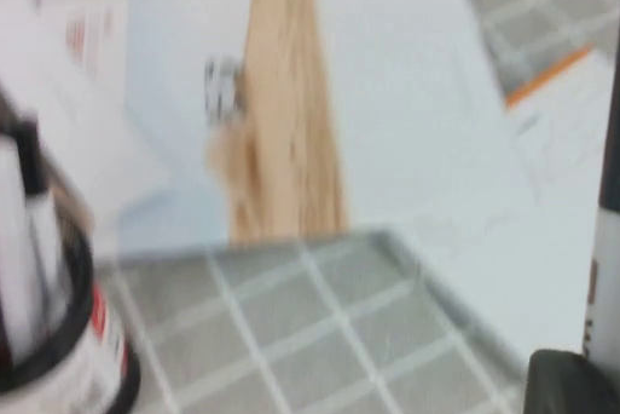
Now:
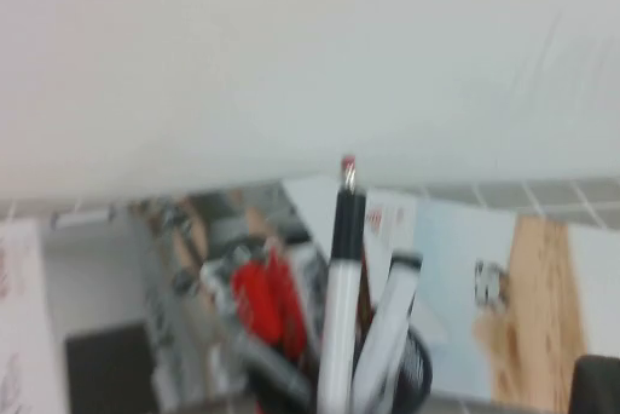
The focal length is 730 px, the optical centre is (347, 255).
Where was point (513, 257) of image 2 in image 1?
[249, 44]
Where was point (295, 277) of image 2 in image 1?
out of view
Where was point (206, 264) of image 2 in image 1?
out of view
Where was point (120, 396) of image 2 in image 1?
out of view
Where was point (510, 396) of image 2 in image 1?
[250, 231]
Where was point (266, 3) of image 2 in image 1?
out of view
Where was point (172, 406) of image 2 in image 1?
out of view
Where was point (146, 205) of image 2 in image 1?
out of view
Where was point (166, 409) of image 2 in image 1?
out of view
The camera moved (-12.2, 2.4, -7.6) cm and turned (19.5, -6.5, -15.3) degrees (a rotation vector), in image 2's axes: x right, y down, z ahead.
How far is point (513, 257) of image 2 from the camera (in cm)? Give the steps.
In image 1: (249, 44)
Lens distortion: small
With the camera's turn undone = (249, 44) rotated by (-19.5, 6.5, 15.3) degrees = (358, 289)
Disparity in x = 358 - 513 = -155 px
Pixels from centre = 358 - 347 = 11 px
Depth = (focal length * move right - pixels from centre * move ahead) / disparity = (730 * (-12.2) - 11 * (-7.6)) / (-155) = (-8906 - (-83.6)) / (-155) = -8822.4 / (-155) = 56.9 cm
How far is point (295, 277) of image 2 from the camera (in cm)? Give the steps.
In image 1: out of view, so can't triangulate
Depth ~ 36.3 cm
